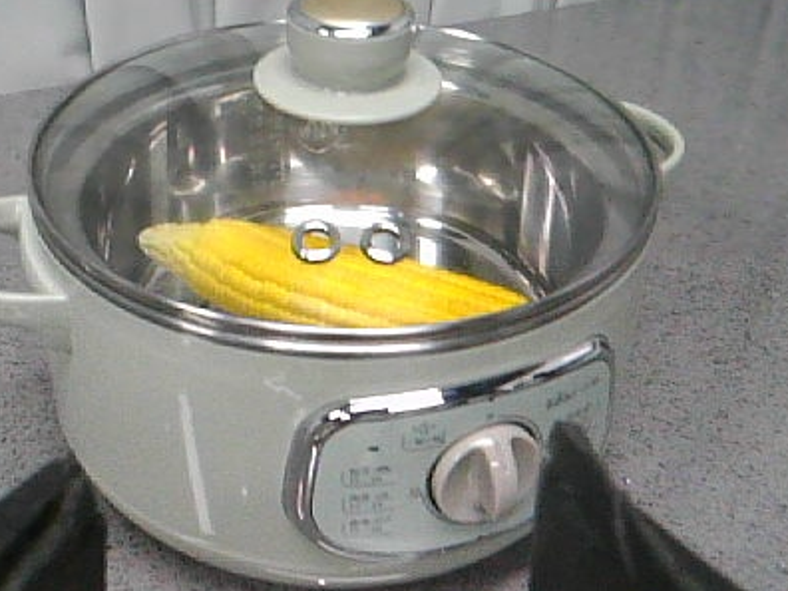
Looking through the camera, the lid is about 334 mm away.
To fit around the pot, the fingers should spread 226 mm.
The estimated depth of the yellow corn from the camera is 400 mm.
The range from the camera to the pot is 305 mm.
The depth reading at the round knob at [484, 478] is 315 mm.
